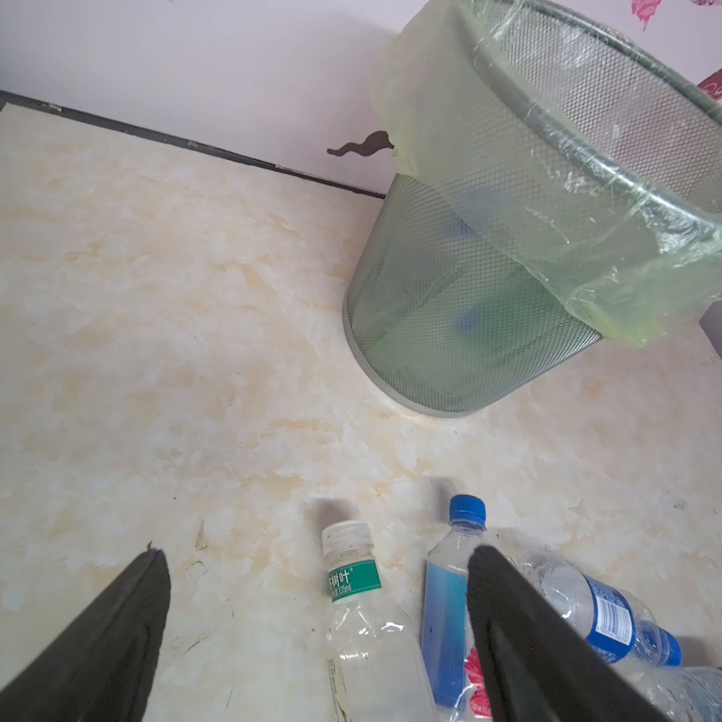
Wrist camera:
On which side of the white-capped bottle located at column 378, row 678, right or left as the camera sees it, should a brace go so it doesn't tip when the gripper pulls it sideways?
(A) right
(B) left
B
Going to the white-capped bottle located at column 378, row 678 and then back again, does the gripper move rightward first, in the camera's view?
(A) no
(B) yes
B
